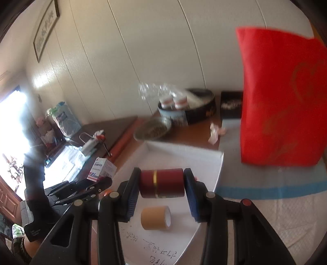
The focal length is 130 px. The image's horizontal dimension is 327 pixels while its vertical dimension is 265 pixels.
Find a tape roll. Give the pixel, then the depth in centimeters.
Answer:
(154,217), 19.5 centimeters

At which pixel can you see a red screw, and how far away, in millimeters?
(245, 202), 61 millimeters

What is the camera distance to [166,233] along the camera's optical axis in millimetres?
201

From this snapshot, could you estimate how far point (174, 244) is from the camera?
17.6 centimetres

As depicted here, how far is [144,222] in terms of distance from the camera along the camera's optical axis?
19.4 centimetres

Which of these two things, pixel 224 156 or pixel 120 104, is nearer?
pixel 224 156

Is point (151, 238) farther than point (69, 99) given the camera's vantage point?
No

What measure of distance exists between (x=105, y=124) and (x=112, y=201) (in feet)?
3.456

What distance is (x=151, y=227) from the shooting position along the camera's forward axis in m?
0.192

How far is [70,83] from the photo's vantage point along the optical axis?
0.978m

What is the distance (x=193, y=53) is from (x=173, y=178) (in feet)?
2.031

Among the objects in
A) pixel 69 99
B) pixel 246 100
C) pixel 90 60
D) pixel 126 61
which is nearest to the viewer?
pixel 246 100

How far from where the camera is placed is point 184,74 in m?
0.600

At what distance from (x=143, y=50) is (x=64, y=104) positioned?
1267 mm

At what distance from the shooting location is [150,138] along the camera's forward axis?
489 mm

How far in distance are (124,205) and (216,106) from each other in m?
0.557

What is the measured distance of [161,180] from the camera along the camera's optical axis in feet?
0.325

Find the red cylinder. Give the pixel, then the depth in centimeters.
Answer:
(161, 182), 9.8 centimeters

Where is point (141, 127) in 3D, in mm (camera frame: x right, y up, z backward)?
(-84, 43, -508)

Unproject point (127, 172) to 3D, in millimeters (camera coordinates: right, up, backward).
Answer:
(-103, -104, -357)
